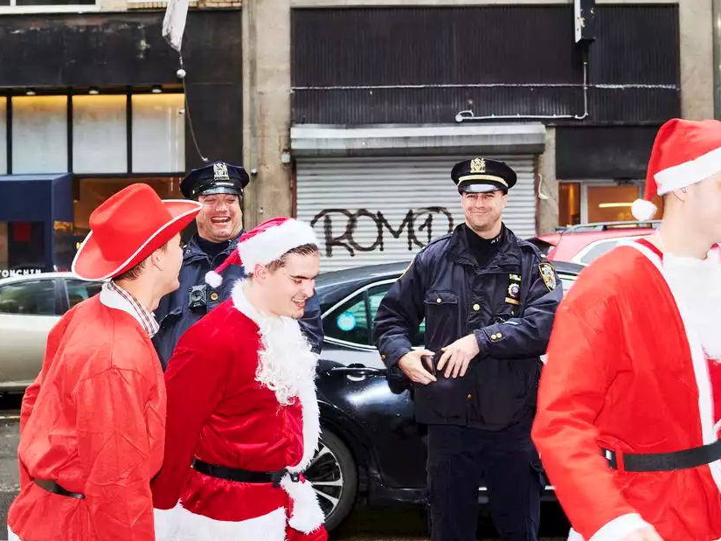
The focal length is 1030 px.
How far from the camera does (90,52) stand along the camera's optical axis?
18.5 m

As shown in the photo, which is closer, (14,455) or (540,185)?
(14,455)

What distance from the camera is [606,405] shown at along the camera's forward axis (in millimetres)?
2598

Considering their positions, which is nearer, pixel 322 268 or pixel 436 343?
pixel 436 343

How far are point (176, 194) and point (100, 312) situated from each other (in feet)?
53.6

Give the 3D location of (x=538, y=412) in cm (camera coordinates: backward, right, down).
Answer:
(-251, 44, 35)

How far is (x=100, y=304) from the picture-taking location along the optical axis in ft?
9.44

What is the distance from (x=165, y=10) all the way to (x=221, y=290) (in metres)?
14.9

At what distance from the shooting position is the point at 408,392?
613 centimetres

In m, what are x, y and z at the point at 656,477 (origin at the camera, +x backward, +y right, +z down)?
(-2.53, 0.73, 0.51)

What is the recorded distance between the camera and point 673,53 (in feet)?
59.4

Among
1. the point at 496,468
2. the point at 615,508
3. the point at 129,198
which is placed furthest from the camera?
the point at 496,468

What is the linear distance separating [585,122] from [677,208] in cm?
1579

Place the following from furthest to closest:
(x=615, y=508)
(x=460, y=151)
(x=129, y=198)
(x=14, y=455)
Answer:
(x=460, y=151), (x=14, y=455), (x=129, y=198), (x=615, y=508)

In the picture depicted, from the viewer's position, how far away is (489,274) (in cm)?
453

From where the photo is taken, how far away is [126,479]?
2.58 m

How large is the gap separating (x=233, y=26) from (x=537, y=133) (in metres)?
5.68

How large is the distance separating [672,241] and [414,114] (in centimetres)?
1558

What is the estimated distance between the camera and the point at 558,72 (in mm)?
18083

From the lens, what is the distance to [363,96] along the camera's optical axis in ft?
59.3

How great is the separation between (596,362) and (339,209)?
15.7 meters

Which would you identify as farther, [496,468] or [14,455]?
[14,455]

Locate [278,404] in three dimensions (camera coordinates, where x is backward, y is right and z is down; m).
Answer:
(-3.30, -0.26, 0.43)
